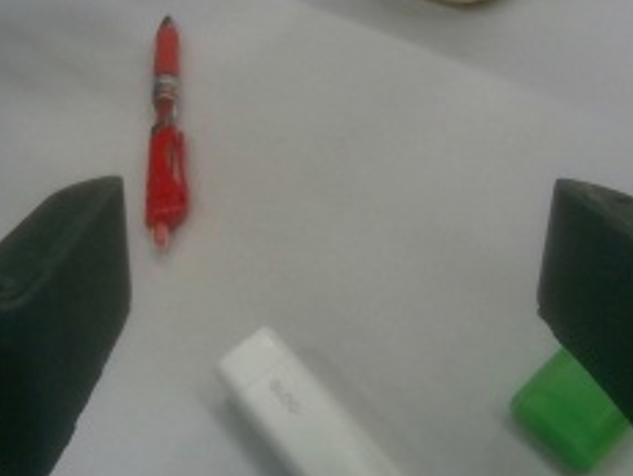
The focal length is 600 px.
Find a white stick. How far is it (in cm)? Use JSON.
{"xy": [312, 419], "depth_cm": 14.9}
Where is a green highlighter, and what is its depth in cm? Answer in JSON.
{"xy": [573, 411], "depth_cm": 15.0}
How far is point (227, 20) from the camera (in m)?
0.32
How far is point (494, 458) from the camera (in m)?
0.16
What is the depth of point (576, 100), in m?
0.25
